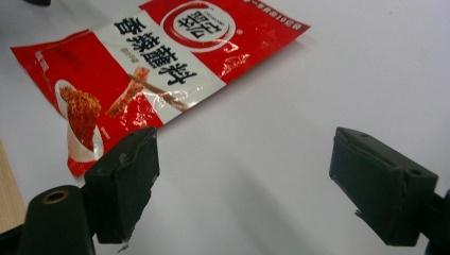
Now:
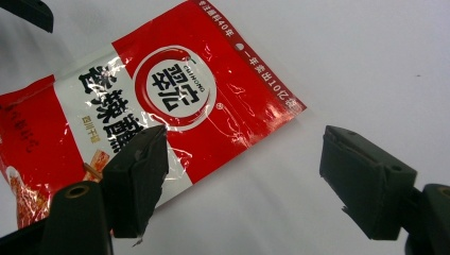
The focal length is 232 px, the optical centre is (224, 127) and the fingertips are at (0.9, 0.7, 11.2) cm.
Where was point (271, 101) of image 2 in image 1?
[280, 27]
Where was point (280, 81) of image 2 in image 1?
[285, 15]
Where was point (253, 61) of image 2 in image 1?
[260, 6]
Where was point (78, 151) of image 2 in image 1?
[121, 67]
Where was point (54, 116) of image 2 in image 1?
[96, 48]
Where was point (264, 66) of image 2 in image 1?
[270, 8]
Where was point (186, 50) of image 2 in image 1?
[204, 3]
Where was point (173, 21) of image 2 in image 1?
out of view
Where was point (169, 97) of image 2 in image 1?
[195, 30]
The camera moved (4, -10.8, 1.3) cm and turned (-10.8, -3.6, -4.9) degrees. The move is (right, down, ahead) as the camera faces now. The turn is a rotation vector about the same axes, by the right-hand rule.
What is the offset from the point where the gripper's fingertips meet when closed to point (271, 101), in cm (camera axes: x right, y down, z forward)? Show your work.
Same point in image 1: (280, 27)
Lens distortion: small
With the camera's turn undone = (280, 27) rotated by (10.8, 3.6, 4.9) degrees = (314, -26)
Shift in y = -26 - 101 = -127 px
Pixels from centre = -26 - 127 = -153 px
Depth = (focal length * move down - pixels from centre * move ahead) / shift = (232 * (-10.8) - (-153) * 1.3) / (-127) = (-2505.6 - (-198.9)) / (-127) = -2306.7 / (-127) = 18.2 cm
Right of the camera = (x - centre x) * depth / focal length = (271 - 224) * 18.2 / 232 = 3.7 cm
Down from the camera = (y - centre y) * depth / focal length = (101 - 127) * 18.2 / 232 = -2.0 cm
Offset = (right, down, depth) - fingertips = (3.7, -2.0, 18.2) - (0.9, 0.7, 11.2) = (2.8, -2.7, 7.0) cm
If I closed now, would that point be between the fingertips? no
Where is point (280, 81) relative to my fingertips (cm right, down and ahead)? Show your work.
Same point in image 1: (285, 15)
Lens distortion: small
With the camera's turn undone = (285, 15) rotated by (10.8, 3.6, 4.9) degrees = (322, -41)
Shift in y = -41 - 81 = -122 px
Pixels from centre = -41 - 127 = -168 px
Depth = (focal length * move down - pixels from centre * move ahead) / shift = (232 * (-10.8) - (-168) * 1.3) / (-122) = (-2505.6 - (-218.4)) / (-122) = -2287.2 / (-122) = 18.7 cm
Right of the camera = (x - centre x) * depth / focal length = (280 - 224) * 18.7 / 232 = 4.5 cm
Down from the camera = (y - centre y) * depth / focal length = (81 - 127) * 18.7 / 232 = -3.7 cm
Offset = (right, down, depth) - fingertips = (4.5, -3.7, 18.7) - (0.9, 0.7, 11.2) = (3.6, -4.4, 7.5) cm
If I closed now, would that point be between the fingertips? no
